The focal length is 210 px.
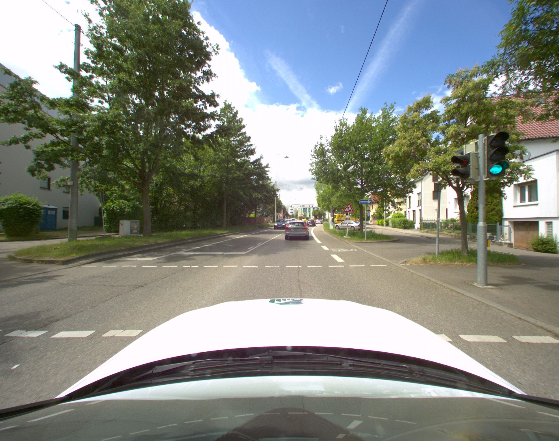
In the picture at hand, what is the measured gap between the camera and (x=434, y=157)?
6.64m

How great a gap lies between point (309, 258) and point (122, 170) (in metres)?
11.2

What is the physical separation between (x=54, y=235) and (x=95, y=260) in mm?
12694

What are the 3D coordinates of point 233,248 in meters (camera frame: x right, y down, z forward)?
(-2.79, 1.61, 11.78)

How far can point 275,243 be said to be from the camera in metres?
13.5

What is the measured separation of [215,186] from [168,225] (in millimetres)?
8371

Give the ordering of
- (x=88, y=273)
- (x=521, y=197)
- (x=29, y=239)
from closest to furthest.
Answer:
1. (x=88, y=273)
2. (x=29, y=239)
3. (x=521, y=197)

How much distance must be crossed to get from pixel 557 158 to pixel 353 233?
40.6 feet

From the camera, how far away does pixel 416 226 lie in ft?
119

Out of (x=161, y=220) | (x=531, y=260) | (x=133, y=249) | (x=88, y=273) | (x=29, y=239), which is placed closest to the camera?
(x=88, y=273)

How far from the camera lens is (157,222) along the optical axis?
2062cm

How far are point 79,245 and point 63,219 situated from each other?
705 inches

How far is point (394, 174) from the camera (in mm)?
9648

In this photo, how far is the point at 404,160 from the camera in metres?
8.54

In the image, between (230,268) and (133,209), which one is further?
(133,209)

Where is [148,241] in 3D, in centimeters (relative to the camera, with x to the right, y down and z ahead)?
(-754, 121, 1168)

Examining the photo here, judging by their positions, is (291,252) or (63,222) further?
(63,222)

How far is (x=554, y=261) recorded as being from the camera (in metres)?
7.36

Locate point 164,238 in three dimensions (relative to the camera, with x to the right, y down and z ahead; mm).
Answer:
(-7382, 1214, 13026)

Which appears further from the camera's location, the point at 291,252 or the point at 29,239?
the point at 29,239

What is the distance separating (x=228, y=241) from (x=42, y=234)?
1377cm

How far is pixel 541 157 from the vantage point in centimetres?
1323

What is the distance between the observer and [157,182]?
20.2 metres
